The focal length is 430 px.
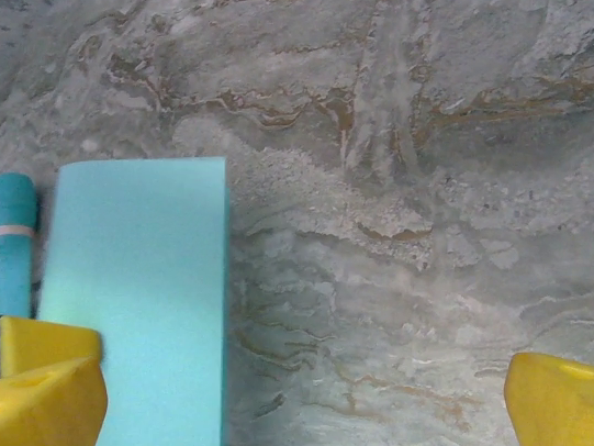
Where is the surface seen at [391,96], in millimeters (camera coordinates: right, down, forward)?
(52, -69, 232)

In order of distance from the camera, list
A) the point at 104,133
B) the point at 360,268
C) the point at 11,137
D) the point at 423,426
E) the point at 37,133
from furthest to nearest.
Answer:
the point at 11,137, the point at 37,133, the point at 104,133, the point at 360,268, the point at 423,426

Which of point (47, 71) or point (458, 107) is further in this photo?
point (47, 71)

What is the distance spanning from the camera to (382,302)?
214 millimetres

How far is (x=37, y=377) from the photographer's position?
8.4 centimetres

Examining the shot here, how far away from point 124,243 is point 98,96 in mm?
295

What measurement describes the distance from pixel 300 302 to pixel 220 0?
0.832 ft

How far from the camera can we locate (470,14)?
8.37 inches

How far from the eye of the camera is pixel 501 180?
0.190 metres

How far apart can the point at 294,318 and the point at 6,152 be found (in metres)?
0.522

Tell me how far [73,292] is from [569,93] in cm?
24.2

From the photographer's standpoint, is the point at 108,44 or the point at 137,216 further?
the point at 108,44

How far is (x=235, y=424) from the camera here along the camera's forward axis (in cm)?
25.5

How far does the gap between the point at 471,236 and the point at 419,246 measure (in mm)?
25

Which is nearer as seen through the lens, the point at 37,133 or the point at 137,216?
the point at 137,216

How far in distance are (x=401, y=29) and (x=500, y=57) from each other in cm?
6.0

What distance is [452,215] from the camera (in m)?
0.200

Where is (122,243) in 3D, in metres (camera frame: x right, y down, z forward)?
(-0.084, 0.010, 0.207)

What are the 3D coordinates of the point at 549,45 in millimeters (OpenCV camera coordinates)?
(113, -79, 188)

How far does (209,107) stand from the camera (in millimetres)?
324

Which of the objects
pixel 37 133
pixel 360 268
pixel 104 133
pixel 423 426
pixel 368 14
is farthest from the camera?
pixel 37 133

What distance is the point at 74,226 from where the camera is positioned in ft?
0.704

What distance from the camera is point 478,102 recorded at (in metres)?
0.203
